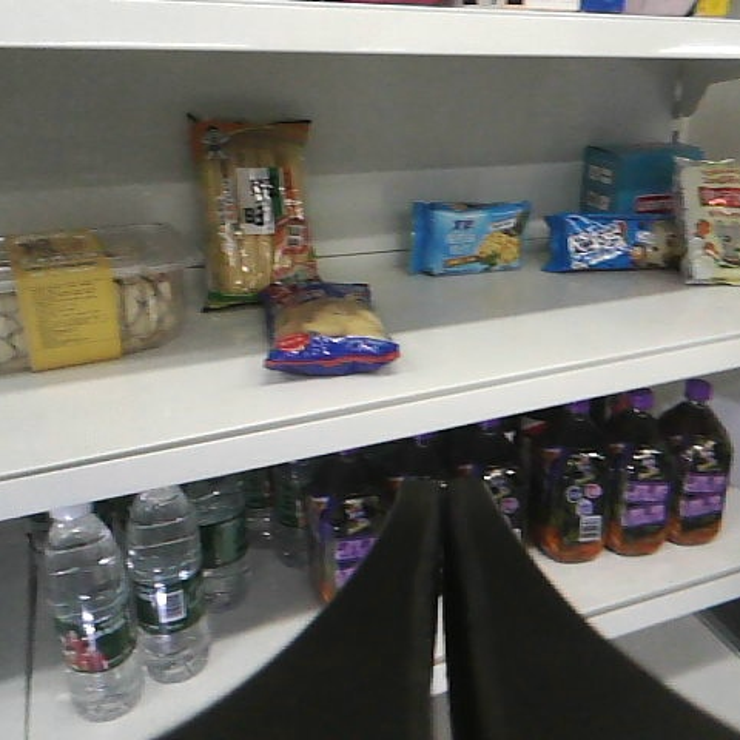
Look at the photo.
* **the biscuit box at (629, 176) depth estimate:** 1.00 m
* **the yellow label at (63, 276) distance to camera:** 0.64 m
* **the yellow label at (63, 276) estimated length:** 0.12 m
